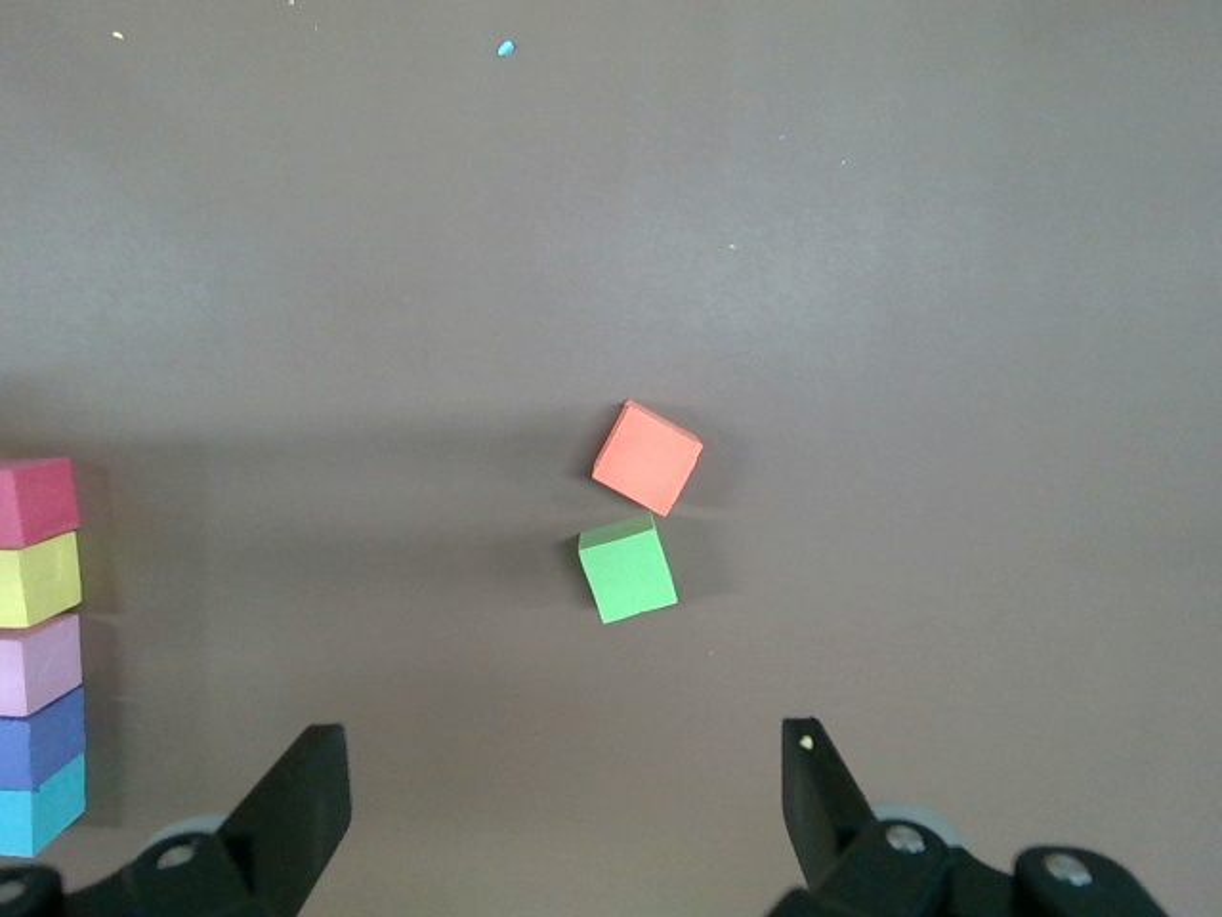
- If the image were wrongly displayed as its mirror image, which way would one look from the orange block at (x=646, y=459) to find the yellow cube at (x=41, y=574), right or left?
Options: left | right
- right
- Tap the yellow cube at (x=41, y=574) on its side nearest the orange block at (x=646, y=459). Does it scoot left or right as the camera sees it?
Options: right | left
- left
- If the pink block at (x=41, y=511) is to end up where the green cube at (x=625, y=564) is now, must it go right or left in the camera view?
Options: right | left
- right
- If x were measured leftward from the right edge, which of the pink block at (x=41, y=511) and the image centre would have the higher x, the object or the centre?
Options: the centre | the object
- the object
